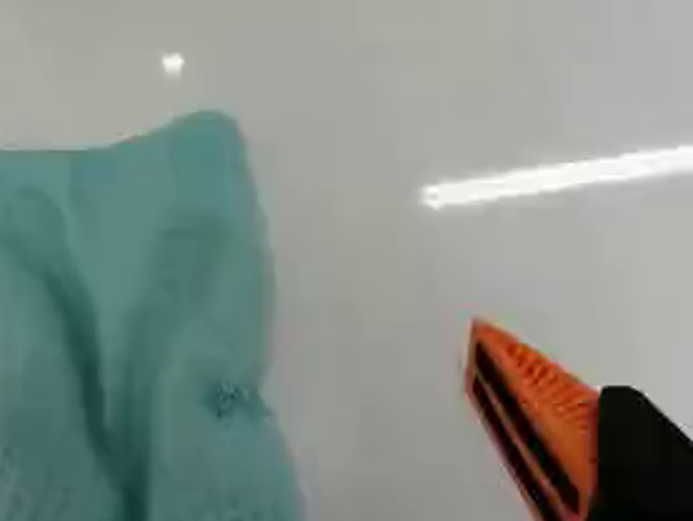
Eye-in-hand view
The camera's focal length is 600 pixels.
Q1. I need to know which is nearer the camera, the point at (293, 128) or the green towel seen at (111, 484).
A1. The green towel seen at (111, 484)

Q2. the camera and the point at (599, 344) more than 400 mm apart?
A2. No

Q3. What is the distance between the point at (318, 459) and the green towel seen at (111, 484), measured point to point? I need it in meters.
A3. 0.083 m

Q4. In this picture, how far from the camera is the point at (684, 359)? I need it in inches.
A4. 11.1 in

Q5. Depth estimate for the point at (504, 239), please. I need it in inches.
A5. 11.6 in

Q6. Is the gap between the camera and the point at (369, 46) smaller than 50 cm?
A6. Yes

